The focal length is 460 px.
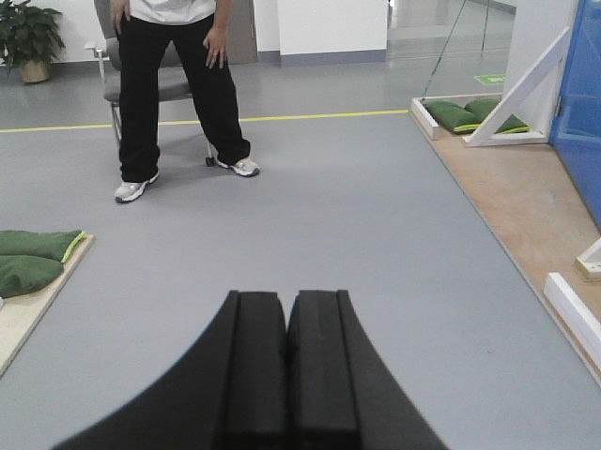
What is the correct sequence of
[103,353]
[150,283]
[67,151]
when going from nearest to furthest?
1. [103,353]
2. [150,283]
3. [67,151]

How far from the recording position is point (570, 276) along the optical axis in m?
1.47

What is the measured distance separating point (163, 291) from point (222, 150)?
0.93 m

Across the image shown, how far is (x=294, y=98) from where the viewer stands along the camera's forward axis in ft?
11.19

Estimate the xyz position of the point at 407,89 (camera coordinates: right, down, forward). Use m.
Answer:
(0.869, -0.843, 3.431)

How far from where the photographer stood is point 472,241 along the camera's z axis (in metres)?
1.69

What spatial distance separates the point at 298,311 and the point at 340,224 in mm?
1740

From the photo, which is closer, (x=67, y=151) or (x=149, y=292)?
(x=149, y=292)

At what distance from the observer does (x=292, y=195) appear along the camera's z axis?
208.2 cm

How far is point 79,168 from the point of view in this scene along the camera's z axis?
250.0 centimetres

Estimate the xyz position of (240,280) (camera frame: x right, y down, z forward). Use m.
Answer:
(-0.162, 0.260, 1.570)

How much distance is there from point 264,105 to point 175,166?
1089 millimetres

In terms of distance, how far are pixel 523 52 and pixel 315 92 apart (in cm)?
144.2

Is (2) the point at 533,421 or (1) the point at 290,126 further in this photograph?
(1) the point at 290,126

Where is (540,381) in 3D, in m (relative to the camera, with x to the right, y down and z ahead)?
(0.618, 0.436, 1.152)

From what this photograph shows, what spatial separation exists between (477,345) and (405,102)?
220.3 centimetres

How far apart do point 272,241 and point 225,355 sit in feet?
5.49

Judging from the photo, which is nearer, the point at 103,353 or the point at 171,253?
the point at 103,353

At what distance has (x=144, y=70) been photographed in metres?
1.94

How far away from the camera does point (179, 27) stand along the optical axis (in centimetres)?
188.0

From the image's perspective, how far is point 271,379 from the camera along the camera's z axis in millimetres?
97

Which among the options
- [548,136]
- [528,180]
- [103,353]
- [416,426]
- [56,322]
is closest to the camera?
[416,426]

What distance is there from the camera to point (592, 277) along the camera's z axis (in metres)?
1.43
